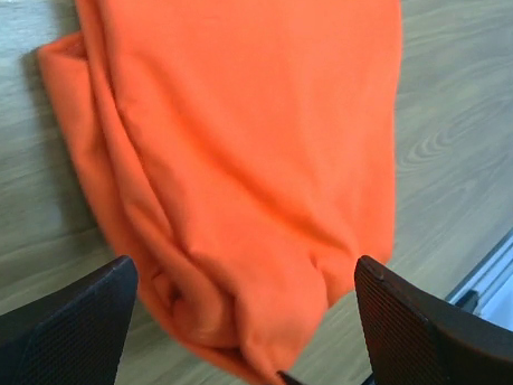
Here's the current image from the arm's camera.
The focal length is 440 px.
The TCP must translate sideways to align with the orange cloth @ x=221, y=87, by 12 mm to the left.
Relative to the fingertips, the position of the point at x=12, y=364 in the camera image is lower.
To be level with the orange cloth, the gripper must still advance 95 mm.
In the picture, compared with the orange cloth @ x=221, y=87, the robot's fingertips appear lower.
